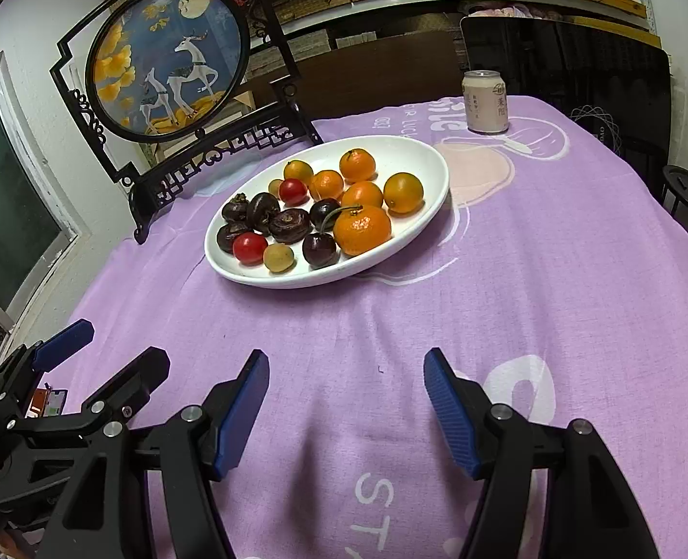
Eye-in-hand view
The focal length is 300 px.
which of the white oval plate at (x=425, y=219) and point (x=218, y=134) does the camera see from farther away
Point (x=218, y=134)
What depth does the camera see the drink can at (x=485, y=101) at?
31.7 centimeters
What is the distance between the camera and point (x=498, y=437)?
6.6 centimeters
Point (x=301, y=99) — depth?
102.6 centimeters
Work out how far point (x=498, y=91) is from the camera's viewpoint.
30.2 centimeters
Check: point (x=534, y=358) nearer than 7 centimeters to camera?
No
